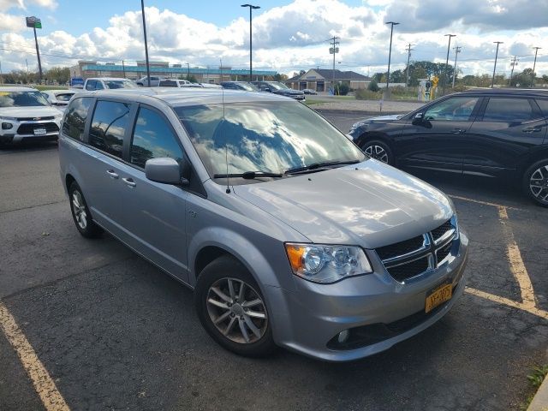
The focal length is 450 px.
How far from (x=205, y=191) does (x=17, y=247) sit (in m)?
3.22

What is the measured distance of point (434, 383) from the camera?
2.88 metres

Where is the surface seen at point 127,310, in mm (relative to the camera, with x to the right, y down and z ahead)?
(-1229, 878, 3807)

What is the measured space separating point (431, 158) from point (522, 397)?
5.59 metres

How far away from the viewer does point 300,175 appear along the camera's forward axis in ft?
11.3

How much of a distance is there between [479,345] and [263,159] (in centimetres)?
209

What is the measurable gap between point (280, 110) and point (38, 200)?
4.94 m

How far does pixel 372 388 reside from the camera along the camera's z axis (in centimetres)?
283

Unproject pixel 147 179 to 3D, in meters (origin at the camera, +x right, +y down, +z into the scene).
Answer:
(-1.01, -0.21, 3.63)

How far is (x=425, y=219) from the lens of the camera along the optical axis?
9.83 ft

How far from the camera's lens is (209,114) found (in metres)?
3.70

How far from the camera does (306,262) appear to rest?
103 inches

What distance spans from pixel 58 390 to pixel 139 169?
1.82 meters

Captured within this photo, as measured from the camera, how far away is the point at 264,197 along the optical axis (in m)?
3.01

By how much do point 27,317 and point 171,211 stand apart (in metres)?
1.52

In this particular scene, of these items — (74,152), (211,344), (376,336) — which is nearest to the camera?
(376,336)

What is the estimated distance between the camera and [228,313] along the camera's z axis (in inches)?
123

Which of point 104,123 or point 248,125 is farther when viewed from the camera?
point 104,123

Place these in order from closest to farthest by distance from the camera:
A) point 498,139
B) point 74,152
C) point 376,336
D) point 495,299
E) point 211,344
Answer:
1. point 376,336
2. point 211,344
3. point 495,299
4. point 74,152
5. point 498,139

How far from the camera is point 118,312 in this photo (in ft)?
12.4

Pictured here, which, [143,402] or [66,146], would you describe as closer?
[143,402]

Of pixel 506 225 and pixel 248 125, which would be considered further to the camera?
pixel 506 225

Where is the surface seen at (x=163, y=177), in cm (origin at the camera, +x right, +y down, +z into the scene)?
(-78, -20, 322)
